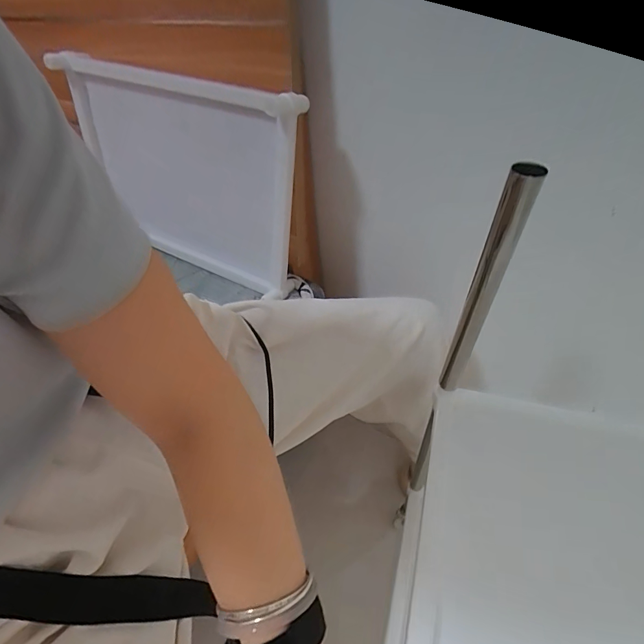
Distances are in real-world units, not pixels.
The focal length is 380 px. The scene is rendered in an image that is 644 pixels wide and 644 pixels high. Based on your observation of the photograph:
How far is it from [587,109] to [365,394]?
362 mm

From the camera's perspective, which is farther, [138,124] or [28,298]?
[138,124]

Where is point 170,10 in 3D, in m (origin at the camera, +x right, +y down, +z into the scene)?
(-0.207, -0.424, 0.511)

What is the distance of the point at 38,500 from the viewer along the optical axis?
0.274m

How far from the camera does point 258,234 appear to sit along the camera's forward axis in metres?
0.615

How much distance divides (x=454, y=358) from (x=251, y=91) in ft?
1.386

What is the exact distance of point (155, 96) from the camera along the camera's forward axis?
568 millimetres

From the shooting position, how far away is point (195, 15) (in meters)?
0.470

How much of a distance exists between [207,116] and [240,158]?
0.235 feet

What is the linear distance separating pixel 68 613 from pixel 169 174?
59.4 cm

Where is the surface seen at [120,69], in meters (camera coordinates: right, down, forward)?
(-0.307, -0.386, 0.573)

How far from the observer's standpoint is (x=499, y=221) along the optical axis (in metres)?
0.276

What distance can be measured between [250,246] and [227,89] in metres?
0.225

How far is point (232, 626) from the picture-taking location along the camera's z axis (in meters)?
0.214

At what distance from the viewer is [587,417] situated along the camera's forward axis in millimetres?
415

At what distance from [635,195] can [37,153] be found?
41.0 cm

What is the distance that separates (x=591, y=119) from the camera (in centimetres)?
23.4

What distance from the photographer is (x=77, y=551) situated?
0.931ft

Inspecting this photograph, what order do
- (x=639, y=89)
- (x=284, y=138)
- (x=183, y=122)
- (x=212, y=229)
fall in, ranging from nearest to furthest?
1. (x=639, y=89)
2. (x=284, y=138)
3. (x=183, y=122)
4. (x=212, y=229)

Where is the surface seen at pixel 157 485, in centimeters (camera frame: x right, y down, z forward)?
(-14.0, 13.9, 31.9)

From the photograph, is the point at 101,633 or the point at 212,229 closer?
the point at 101,633

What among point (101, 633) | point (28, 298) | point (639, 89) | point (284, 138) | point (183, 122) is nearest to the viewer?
point (28, 298)

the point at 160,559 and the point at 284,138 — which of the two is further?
the point at 284,138
